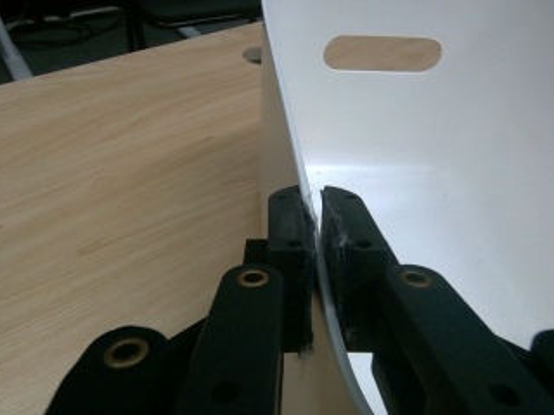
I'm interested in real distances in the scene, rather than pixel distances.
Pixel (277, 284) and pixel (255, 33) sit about 50.0 cm from each other.
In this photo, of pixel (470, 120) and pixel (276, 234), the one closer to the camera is pixel (276, 234).
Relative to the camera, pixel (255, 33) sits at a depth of 50.5 cm.
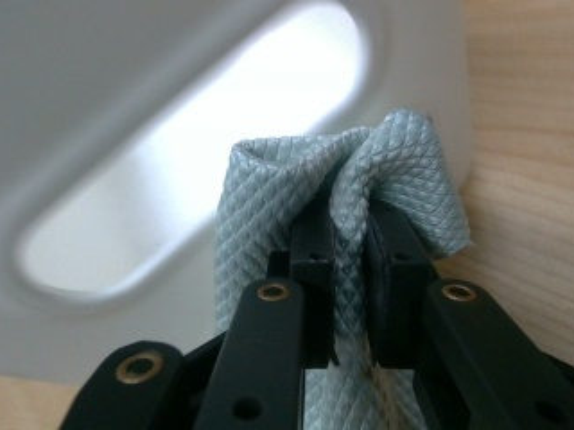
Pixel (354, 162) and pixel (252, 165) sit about 2.4 cm from each other.
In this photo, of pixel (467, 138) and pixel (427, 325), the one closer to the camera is pixel (427, 325).
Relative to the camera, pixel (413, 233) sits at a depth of 8.4 cm.
